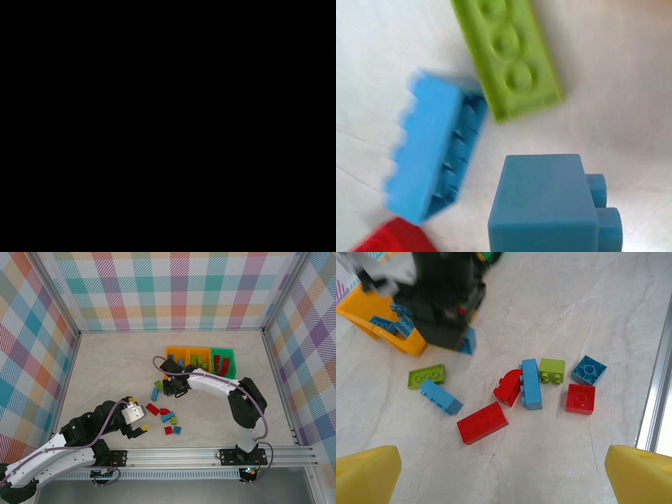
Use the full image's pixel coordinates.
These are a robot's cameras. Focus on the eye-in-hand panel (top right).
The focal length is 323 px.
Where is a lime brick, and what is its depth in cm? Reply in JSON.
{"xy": [504, 39], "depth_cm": 13.4}
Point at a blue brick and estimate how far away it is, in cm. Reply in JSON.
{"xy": [543, 236], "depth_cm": 5.7}
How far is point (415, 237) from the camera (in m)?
0.168
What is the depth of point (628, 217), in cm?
14.6
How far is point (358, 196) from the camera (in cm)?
18.3
